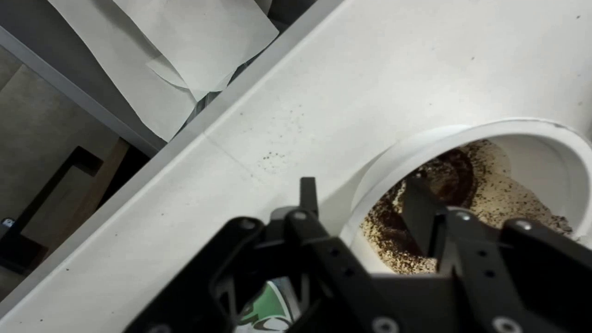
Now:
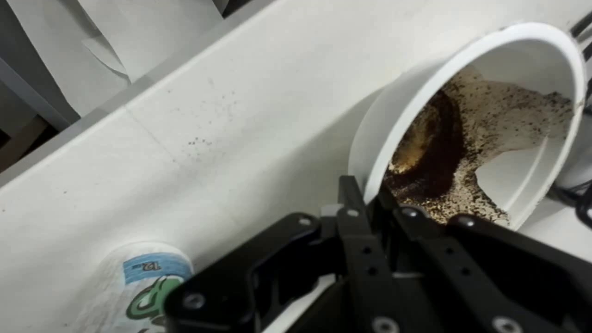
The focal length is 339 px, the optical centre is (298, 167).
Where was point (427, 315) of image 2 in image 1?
on the gripper
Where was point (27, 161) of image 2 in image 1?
[128, 189]
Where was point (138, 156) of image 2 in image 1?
[219, 175]
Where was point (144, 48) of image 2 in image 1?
[200, 61]
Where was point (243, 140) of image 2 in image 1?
[313, 148]
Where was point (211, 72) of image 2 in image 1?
[277, 90]
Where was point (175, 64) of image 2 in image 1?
[243, 87]
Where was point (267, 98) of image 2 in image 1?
[333, 105]
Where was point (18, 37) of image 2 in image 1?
[96, 71]
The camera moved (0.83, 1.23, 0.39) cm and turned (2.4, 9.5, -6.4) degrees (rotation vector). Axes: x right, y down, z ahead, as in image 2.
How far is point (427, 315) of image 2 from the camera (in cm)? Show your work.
Match in image 1: it moves with the camera, so can't triangulate
Depth ≈ 8.2 cm
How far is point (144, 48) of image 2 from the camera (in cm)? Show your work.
Match in image 1: (200, 61)
Lens distortion: small
Corrected for the turn = (200, 61) rotated by (-2.4, -9.5, 6.4) degrees = (150, 56)
Shift in y = 56 - 48 = 8 px, too small to triangulate
Depth ≈ 54.3 cm
